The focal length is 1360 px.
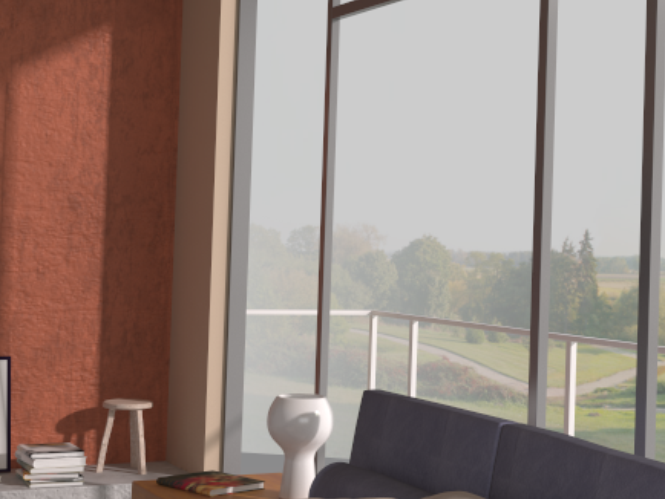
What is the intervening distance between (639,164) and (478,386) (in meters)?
4.69

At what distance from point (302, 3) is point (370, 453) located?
67.4 feet

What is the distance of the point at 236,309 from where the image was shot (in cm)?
664

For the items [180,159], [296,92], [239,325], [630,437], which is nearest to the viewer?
[239,325]

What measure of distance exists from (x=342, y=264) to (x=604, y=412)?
205 inches

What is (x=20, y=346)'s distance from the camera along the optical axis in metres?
6.82

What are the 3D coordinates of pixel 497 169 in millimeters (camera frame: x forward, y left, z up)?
(23239, -2840, 1385)

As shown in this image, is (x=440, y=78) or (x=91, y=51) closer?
(x=91, y=51)

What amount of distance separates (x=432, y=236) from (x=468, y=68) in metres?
2.99

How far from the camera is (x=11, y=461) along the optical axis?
6.81 meters

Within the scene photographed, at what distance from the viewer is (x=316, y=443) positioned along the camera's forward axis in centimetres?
452

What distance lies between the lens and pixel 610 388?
22.7m

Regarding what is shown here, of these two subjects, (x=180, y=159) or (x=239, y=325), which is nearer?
(x=239, y=325)

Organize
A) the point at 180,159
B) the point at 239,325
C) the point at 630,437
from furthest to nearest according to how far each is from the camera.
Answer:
the point at 630,437, the point at 180,159, the point at 239,325

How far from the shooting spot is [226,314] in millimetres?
6645

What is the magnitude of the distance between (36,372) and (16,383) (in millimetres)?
107

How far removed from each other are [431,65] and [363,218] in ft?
9.59

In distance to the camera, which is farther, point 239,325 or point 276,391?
point 276,391

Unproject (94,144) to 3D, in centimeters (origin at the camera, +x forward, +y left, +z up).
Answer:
(695, 119, 53)

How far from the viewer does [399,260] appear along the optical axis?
2367 cm

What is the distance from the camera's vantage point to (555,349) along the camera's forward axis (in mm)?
22970

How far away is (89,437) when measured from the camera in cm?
697

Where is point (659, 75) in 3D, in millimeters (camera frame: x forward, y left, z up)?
(3756, -921, 489)
